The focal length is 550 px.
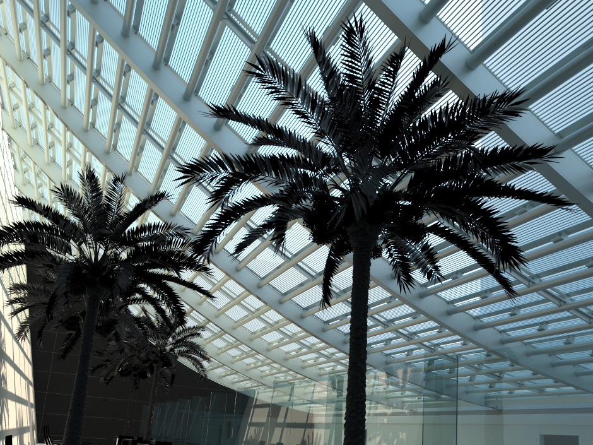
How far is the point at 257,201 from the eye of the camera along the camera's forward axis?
26.5ft

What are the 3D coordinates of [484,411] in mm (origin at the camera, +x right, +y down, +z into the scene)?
(2247, 2240, 6288)

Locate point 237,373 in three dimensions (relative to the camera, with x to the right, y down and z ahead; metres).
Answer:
(-3.57, 9.02, 32.19)

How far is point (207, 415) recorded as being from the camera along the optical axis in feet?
61.3

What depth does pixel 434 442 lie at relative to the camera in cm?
647

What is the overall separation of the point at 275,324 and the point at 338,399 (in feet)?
43.8

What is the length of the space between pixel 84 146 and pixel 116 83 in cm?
437

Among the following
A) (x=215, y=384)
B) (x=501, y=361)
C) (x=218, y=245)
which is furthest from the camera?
(x=215, y=384)

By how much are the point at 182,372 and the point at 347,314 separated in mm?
20447

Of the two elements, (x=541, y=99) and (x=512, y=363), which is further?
(x=541, y=99)

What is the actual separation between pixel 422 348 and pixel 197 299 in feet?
36.2

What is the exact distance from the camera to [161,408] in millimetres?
26490

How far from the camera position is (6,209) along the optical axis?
22.5 m

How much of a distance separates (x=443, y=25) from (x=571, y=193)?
3.27 m

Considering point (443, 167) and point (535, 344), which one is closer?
point (535, 344)

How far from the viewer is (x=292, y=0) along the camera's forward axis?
9981 mm

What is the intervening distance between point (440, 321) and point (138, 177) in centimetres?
1097

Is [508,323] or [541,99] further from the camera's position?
[541,99]

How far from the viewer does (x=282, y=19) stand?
421 inches

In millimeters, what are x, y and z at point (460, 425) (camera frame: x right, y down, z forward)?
(2068, 2536, 6605)

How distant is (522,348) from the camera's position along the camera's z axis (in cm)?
601

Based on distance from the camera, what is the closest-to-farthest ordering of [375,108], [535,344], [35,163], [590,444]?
1. [590,444]
2. [535,344]
3. [375,108]
4. [35,163]

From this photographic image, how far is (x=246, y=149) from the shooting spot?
13833 mm
